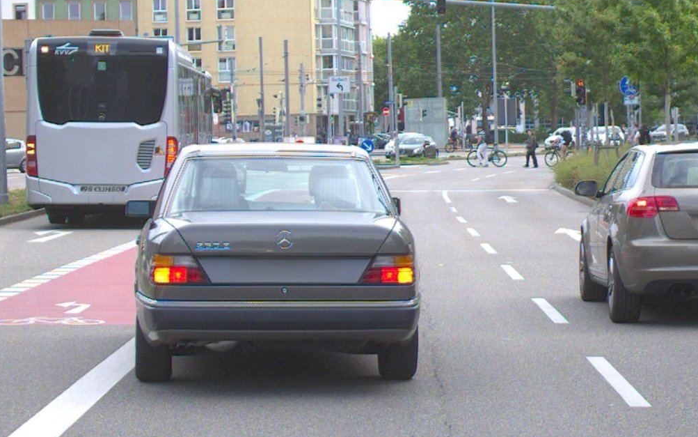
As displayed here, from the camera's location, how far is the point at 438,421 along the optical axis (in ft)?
41.2

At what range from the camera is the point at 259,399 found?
44.5 feet

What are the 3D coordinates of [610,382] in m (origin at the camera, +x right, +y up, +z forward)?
(1.58, -0.98, 14.35)

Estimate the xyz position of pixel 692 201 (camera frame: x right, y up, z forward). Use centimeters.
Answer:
(259, 12, 1789)

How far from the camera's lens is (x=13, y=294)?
2241 cm

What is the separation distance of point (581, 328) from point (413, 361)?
14.8 feet

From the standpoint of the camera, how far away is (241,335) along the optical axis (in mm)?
13102

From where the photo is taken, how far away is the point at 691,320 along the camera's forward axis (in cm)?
1889

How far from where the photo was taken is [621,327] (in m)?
18.4

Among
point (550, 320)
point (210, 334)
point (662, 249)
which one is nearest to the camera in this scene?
point (210, 334)

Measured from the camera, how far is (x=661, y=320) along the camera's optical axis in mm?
18375

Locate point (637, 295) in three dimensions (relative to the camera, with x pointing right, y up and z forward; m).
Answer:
(2.24, -0.60, 18.44)

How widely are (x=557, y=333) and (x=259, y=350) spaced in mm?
4681

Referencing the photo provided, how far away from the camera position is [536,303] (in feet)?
69.2

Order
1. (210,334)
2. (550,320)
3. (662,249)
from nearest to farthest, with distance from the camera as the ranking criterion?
(210,334)
(662,249)
(550,320)

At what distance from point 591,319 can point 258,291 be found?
6.58 metres

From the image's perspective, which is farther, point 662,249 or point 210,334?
point 662,249

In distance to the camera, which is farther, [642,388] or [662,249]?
[662,249]

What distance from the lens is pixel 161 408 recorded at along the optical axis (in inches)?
517

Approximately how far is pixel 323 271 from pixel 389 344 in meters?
0.54

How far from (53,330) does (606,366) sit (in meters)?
4.97

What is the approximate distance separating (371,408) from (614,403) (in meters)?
1.36
